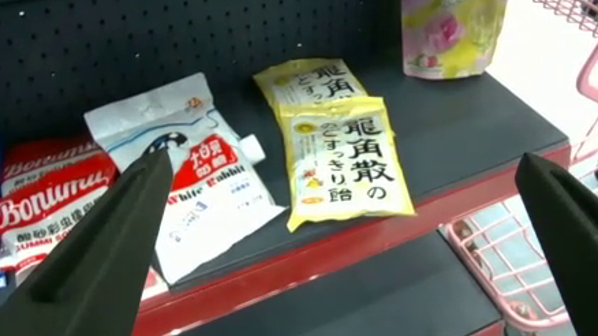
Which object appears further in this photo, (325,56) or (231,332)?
(231,332)

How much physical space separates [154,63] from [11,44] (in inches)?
6.08

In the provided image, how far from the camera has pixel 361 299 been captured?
2.724 feet

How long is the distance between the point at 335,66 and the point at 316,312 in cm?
44.6

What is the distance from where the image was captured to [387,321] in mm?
802

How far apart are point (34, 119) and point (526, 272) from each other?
963 mm

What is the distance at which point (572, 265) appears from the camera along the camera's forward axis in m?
0.099

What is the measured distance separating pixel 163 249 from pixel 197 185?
7.4 cm

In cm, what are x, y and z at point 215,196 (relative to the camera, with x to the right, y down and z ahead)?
(-8.6, 3.0, 46.2)

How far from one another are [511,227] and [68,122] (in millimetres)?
986

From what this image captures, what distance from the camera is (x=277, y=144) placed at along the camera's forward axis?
552mm

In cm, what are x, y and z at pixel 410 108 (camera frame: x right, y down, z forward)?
(15.1, -7.9, 60.4)

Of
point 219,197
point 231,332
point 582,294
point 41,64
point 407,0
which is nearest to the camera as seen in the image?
point 582,294

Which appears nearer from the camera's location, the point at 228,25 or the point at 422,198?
the point at 422,198

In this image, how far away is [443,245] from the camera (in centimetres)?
90.5

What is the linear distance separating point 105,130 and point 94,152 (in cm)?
3.5

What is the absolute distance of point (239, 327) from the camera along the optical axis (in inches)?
31.43

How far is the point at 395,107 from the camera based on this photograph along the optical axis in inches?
23.88

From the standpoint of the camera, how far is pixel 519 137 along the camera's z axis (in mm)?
558

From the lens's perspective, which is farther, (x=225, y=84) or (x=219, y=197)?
(x=225, y=84)

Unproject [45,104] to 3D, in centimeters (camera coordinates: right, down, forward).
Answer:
(-31.2, -7.8, 56.3)

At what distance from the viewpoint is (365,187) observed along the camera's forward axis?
1.556 feet

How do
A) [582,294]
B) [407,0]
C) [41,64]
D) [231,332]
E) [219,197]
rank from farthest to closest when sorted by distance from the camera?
[231,332]
[407,0]
[41,64]
[219,197]
[582,294]
